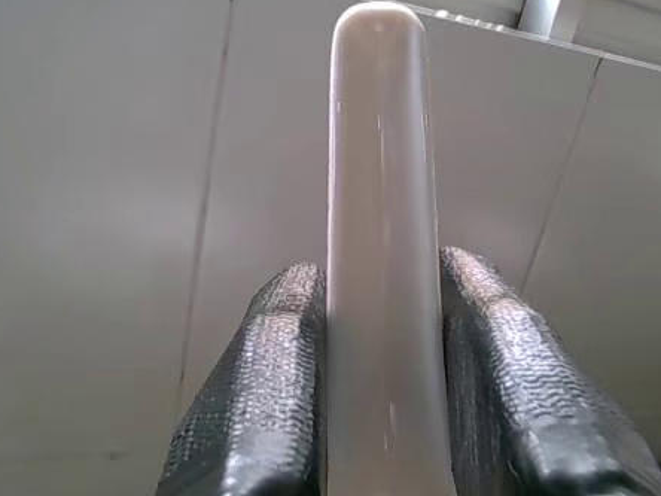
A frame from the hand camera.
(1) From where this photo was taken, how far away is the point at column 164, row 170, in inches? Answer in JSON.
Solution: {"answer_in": 10.4}
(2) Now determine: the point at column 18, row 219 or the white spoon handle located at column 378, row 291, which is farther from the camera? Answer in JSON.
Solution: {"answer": "point at column 18, row 219"}
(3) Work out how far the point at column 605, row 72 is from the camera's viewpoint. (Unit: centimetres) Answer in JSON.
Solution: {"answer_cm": 32.8}
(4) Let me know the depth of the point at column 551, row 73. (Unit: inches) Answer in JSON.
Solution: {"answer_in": 12.4}
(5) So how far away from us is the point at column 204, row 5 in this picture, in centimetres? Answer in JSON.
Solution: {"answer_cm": 24.0}
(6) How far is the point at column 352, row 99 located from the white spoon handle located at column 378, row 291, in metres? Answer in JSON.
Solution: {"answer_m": 0.032}
